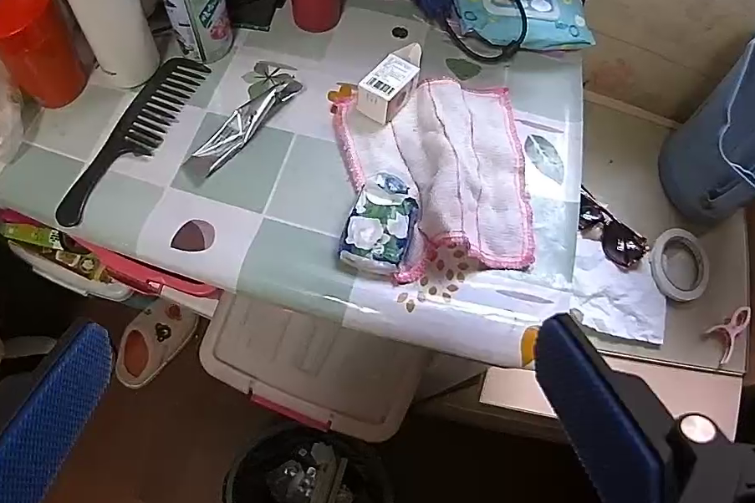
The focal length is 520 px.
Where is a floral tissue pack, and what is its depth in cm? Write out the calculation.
Position in the image: (380, 222)
Endpoints: (347, 214), (415, 234)
Apparent size = √((415 - 347)² + (234 - 214)²) = 71 px
Real size ≈ 6.2 cm
Distance = focal length × real size / apparent size = 520 × 6.2 / 71 = 45.4 cm
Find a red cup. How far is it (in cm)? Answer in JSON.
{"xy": [34, 43], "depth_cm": 45.7}
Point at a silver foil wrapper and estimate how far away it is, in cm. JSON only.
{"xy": [243, 129], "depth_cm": 51.7}
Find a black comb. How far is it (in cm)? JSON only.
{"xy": [133, 137], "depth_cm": 52.6}
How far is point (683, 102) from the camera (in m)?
0.688
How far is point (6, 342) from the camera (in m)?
0.988
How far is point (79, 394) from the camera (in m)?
0.097
